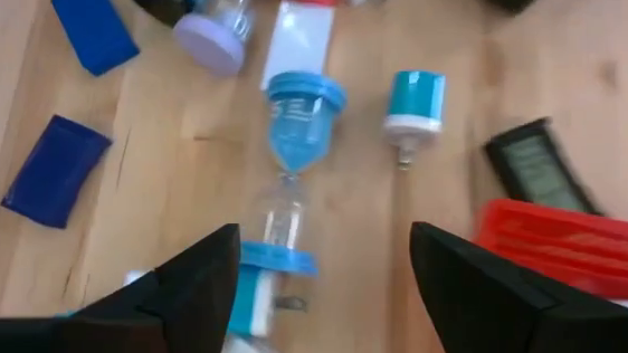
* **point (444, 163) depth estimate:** 9 inches
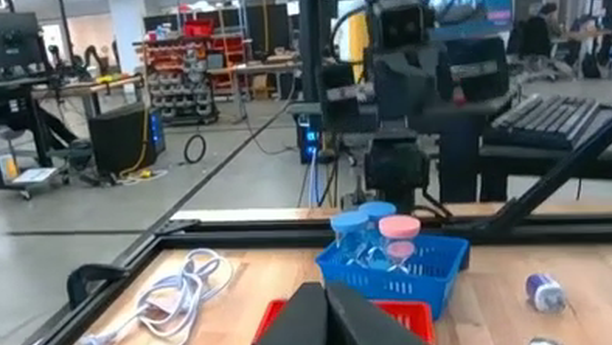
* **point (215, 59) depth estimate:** 210 inches
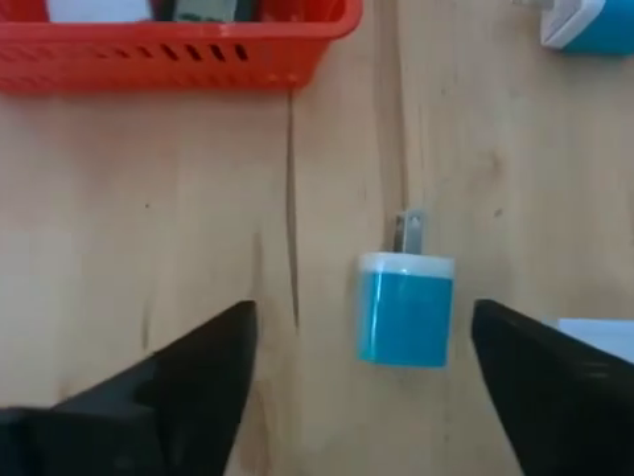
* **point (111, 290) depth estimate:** 6 inches
